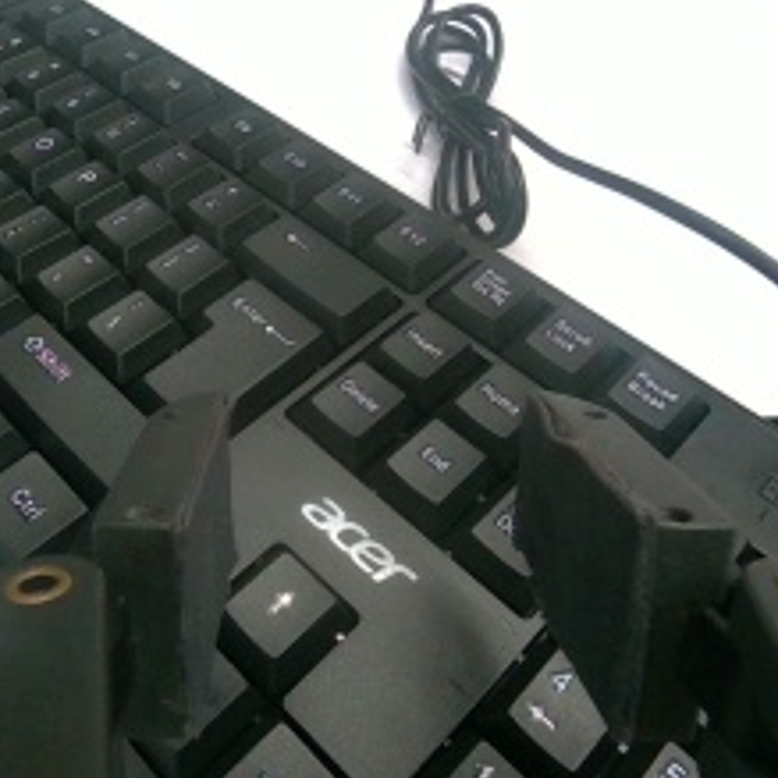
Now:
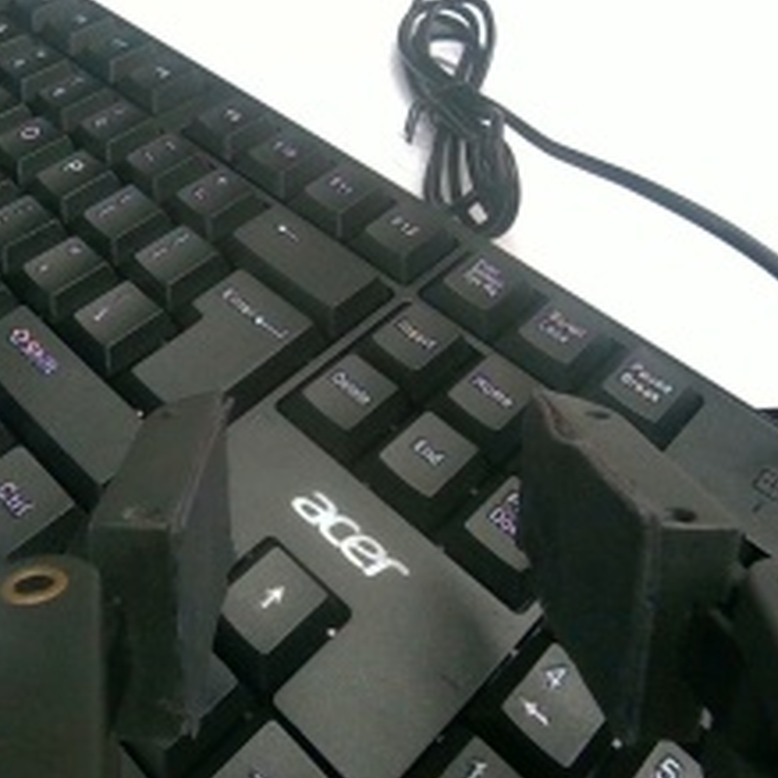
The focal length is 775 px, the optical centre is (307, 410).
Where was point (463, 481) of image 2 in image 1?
[470, 488]
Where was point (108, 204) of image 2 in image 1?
[120, 214]
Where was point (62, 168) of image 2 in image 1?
[75, 179]
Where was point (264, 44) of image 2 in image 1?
[274, 55]
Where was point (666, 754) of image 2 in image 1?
[670, 759]
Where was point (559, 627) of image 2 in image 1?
[557, 628]
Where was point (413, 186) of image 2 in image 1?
[422, 196]
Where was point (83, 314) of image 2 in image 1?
[96, 322]
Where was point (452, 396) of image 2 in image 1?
[460, 403]
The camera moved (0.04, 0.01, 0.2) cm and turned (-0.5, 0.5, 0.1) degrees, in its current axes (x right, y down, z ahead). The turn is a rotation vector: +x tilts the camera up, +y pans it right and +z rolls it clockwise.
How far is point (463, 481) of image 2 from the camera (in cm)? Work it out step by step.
In image 1: (470, 488)
Lens distortion: small
With the camera's turn undone = (470, 488) rotated by (0.5, -0.5, -0.1) degrees = (463, 481)
Parallax in x = 463 - 463 = 0 px, too small to triangulate
Estimated depth: about 13.4 cm
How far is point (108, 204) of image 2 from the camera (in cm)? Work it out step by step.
In image 1: (120, 214)
Lens distortion: small
With the camera's turn undone = (120, 214) rotated by (0.5, -0.5, -0.1) degrees = (112, 207)
Parallax in x = 112 - 108 = 4 px, too small to triangulate
Estimated depth: about 17.2 cm
